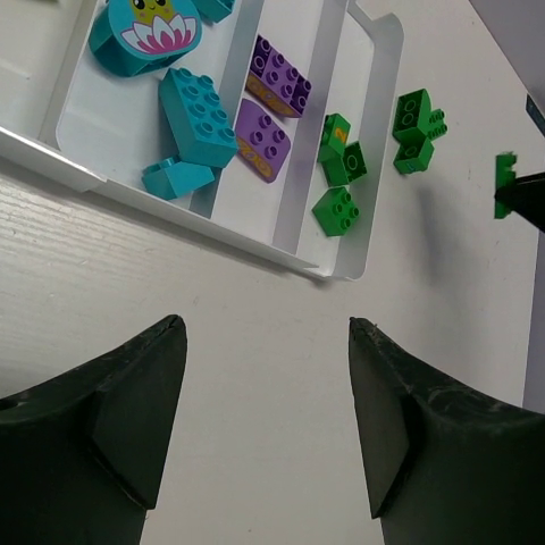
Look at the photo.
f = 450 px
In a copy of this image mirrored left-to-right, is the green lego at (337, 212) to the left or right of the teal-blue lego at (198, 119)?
left
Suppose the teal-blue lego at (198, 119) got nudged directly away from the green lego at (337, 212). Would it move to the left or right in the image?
left
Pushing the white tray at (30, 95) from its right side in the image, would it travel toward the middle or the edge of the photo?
the edge
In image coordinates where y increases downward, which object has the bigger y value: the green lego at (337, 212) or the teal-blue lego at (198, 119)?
the green lego
